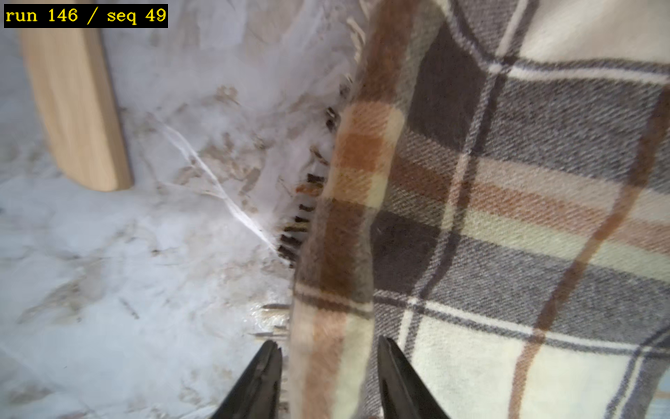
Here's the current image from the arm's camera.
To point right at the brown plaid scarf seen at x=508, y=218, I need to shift 0.10 m right and 0.03 m up.
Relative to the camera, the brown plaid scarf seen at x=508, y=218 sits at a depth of 0.13 m.
